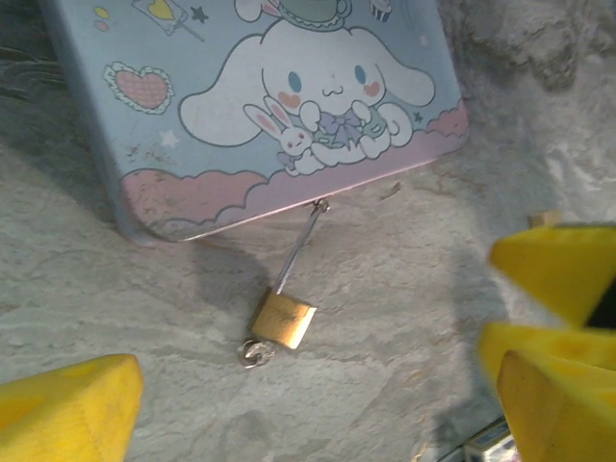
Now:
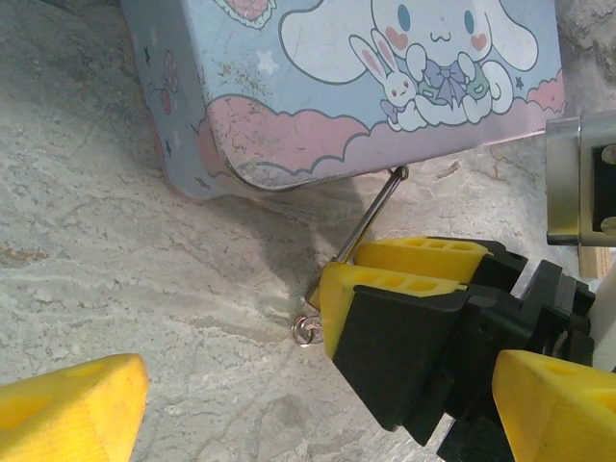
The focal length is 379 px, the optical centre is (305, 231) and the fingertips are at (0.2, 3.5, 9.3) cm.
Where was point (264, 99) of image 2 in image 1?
[168, 168]
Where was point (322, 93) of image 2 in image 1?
[222, 156]
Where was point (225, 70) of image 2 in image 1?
[133, 151]
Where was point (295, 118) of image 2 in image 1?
[197, 179]
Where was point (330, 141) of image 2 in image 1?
[231, 193]
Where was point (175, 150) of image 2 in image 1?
[117, 208]
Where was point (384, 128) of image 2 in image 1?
[282, 175]
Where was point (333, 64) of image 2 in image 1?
[230, 130]
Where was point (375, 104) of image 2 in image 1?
[272, 157]
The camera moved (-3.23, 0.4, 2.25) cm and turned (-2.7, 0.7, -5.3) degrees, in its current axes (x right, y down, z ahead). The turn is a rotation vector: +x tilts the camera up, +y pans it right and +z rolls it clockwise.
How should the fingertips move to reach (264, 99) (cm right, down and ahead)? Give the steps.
In image 1: (168, 168)
Lens distortion: small
Without the rotation = (168, 168) rotated by (2.7, -0.7, 5.3) degrees = (169, 136)
Disparity in x = 169 - 264 = -95 px
Pixels from centre = 169 - 305 = -136 px
Depth = (focal length × move right - pixels from centre × move ahead) / disparity = (379 × (-3.23) - (-136) × 2.25) / (-95) = (-1224.17 - (-306)) / (-95) = -918.17 / (-95) = 9.7 cm
Right of the camera = (x - centre x) × depth / focal length = (264 - 305) × 9.7 / 379 = -1.0 cm
Down from the camera = (y - centre y) × depth / focal length = (99 - 231) × 9.7 / 379 = -3.4 cm
Offset = (right, down, depth) - fingertips = (-1.0, -3.4, 9.7) - (0.2, 3.5, 9.3) = (-1.2, -6.9, 0.4) cm
Between the fingers? no
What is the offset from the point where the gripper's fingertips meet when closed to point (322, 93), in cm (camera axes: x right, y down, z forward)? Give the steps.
In image 1: (222, 156)
Lens distortion: small
Without the rotation = (222, 156) rotated by (2.7, -0.7, 5.3) degrees = (224, 129)
Disparity in x = 224 - 322 = -98 px
Pixels from centre = 224 - 305 = -81 px
Depth = (focal length × move right - pixels from centre × move ahead) / disparity = (379 × (-3.23) - (-81) × 2.25) / (-98) = (-1224.17 - (-182.25)) / (-98) = -1041.92 / (-98) = 10.6 cm
Right of the camera = (x - centre x) × depth / focal length = (322 - 305) × 10.6 / 379 = 0.5 cm
Down from the camera = (y - centre y) × depth / focal length = (93 - 231) × 10.6 / 379 = -3.9 cm
Offset = (right, down, depth) - fingertips = (0.5, -3.9, 10.6) - (0.2, 3.5, 9.3) = (0.3, -7.4, 1.3) cm
Between the fingers? no
